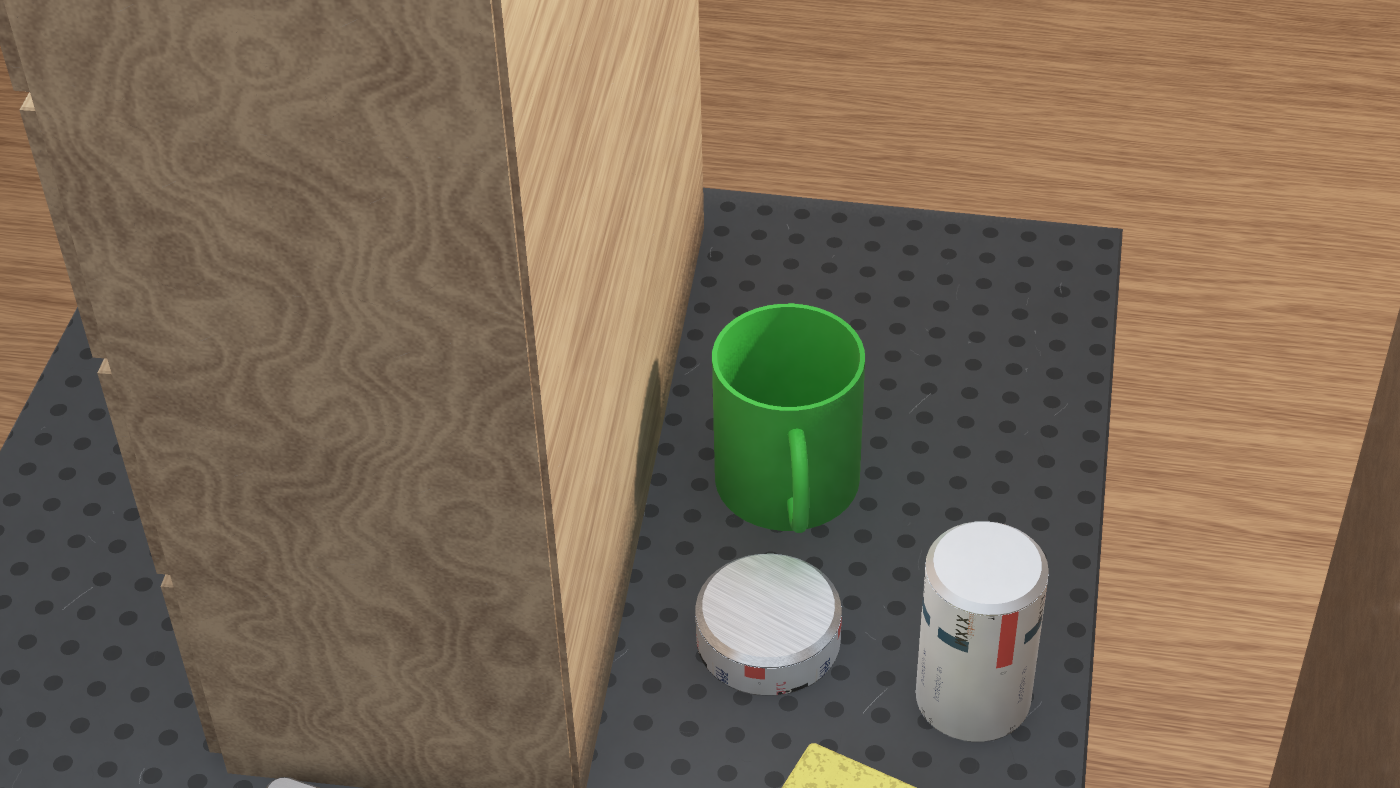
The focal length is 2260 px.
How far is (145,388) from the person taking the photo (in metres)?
1.06

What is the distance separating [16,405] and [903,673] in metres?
1.45

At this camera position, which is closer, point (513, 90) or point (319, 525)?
point (513, 90)

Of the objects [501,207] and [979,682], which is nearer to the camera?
[501,207]

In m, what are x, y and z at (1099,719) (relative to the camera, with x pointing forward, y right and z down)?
(2.148, 0.380, 0.309)

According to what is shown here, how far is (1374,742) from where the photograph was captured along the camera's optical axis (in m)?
1.52

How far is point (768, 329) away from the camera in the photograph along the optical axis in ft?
4.58

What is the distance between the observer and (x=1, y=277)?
262.2 cm

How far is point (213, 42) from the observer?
90.3 centimetres

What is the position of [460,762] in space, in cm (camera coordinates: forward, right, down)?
(123.9, -13.1, 20.2)

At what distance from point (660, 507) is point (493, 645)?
273mm

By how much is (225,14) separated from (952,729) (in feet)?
2.00

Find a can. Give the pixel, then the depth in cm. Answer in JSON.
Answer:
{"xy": [768, 624], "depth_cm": 130.2}

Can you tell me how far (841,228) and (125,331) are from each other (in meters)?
0.68

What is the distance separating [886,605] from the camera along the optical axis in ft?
4.45

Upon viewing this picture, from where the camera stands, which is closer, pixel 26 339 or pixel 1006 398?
pixel 1006 398

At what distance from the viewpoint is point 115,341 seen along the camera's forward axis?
1.04m

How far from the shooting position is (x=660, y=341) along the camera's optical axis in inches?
55.88
